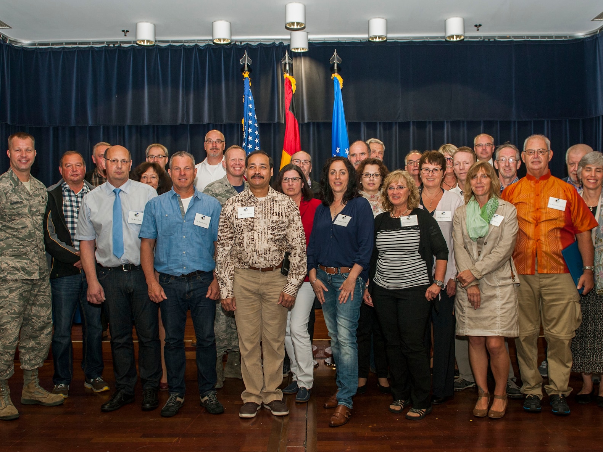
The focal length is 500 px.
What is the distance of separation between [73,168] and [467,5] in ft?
14.5

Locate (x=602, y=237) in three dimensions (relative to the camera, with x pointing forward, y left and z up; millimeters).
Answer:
(3253, -1989, -73)

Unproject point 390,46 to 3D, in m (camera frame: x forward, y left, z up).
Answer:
(6.38, -1.14, 2.30)

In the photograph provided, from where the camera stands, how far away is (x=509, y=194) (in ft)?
10.7

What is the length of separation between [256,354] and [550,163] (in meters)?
5.09

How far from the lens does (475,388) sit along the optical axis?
11.8 feet

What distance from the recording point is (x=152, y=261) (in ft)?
10.6

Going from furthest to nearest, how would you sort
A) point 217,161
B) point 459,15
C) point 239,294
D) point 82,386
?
point 459,15, point 217,161, point 82,386, point 239,294

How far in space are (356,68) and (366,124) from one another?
2.39 feet

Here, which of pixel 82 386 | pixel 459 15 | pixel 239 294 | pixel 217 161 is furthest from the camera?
pixel 459 15

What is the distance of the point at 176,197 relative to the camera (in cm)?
325

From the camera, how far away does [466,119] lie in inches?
250

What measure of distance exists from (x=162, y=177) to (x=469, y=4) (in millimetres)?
3835

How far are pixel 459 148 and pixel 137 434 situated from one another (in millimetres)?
2866

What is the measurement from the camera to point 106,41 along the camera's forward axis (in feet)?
21.5

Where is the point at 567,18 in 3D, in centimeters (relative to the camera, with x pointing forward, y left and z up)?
(580, -313, 244)

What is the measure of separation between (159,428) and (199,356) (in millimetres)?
487

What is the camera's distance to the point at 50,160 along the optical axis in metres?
6.69

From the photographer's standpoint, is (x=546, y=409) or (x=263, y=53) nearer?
(x=546, y=409)

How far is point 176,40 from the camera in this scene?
6536mm

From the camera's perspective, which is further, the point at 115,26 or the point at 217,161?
the point at 115,26

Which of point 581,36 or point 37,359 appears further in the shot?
point 581,36

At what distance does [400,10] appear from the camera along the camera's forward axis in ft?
18.5
